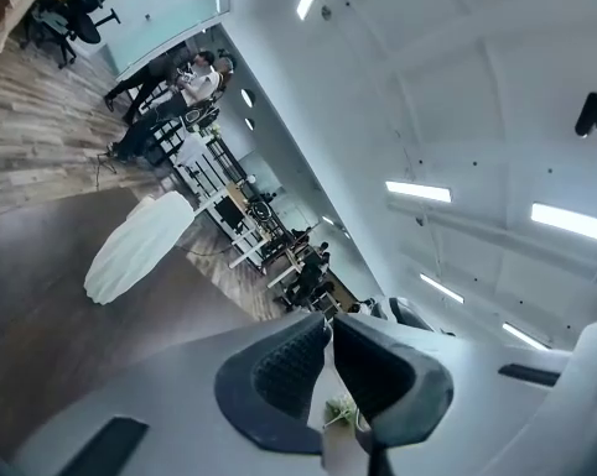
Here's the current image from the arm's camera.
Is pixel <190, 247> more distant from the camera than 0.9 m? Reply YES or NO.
YES
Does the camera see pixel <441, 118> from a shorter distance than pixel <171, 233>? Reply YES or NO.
NO
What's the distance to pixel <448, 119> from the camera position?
1.80 m from the camera.
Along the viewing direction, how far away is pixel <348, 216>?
That's 4.36 m.
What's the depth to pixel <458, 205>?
About 2.50 m.
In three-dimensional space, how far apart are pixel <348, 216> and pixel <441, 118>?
Around 2.87 m.
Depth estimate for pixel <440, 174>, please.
The depth is 2.53 m.
